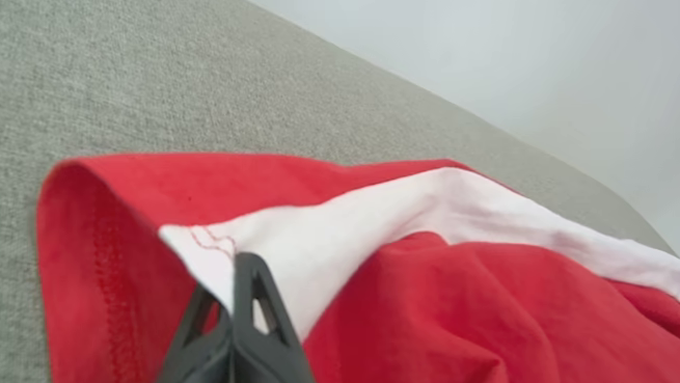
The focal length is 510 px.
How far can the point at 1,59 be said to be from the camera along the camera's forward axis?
0.126m

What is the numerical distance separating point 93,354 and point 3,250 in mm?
29

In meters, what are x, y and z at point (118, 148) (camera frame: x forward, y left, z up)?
(0.135, 0.062, 0.013)

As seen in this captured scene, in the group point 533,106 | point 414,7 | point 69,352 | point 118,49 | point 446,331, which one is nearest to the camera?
point 69,352

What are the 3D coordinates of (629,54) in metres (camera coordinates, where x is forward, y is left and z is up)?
(0.642, -0.311, 0.147)

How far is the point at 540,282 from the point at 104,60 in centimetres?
15.5

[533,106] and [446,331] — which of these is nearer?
[446,331]

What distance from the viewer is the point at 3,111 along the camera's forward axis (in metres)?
0.114

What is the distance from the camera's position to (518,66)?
2.020ft

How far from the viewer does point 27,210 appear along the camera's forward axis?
10.1 cm

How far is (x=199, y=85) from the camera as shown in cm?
19.2

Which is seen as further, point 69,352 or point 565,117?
point 565,117

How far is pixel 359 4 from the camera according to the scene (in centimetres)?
52.6

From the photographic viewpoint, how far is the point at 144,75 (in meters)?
0.171

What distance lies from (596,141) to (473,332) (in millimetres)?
648

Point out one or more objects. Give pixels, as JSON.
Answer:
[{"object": "red hem", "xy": [102, 275]}]

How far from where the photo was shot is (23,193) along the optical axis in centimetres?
10.3
